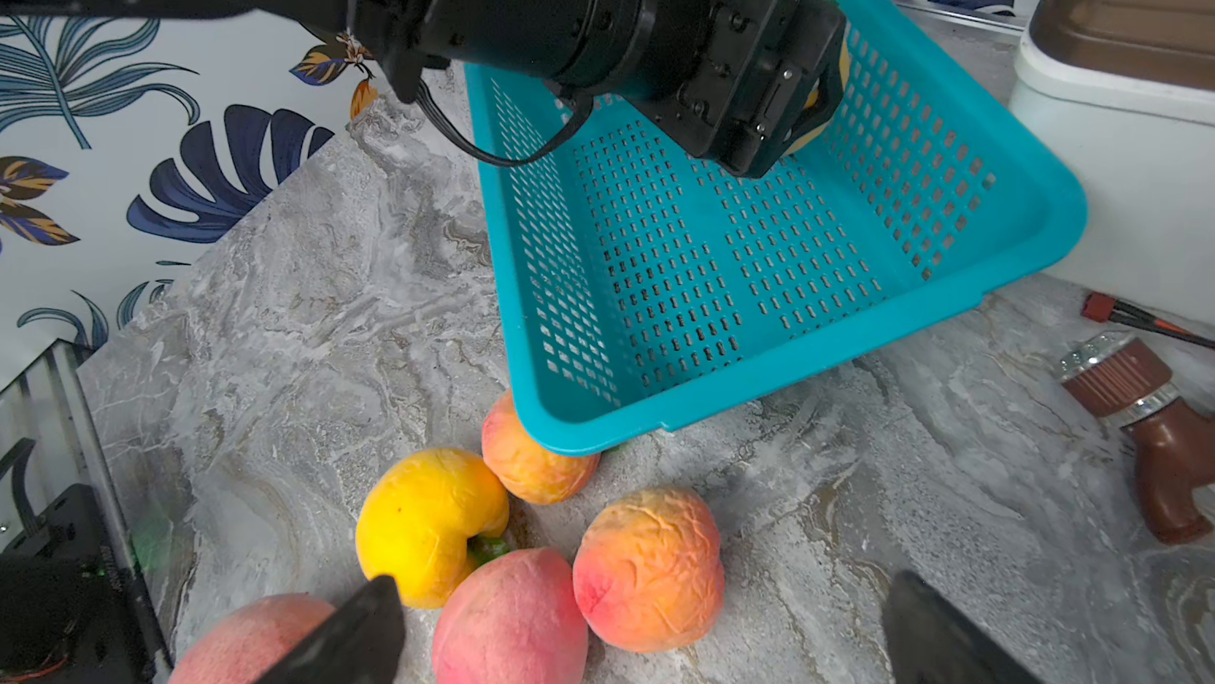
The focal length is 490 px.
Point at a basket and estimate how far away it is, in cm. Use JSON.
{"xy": [726, 258], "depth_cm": 35.5}
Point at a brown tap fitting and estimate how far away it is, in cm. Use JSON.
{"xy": [1197, 425], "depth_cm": 22.5}
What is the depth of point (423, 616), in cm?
29.8
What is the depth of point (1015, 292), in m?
0.29
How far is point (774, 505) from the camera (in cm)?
27.7
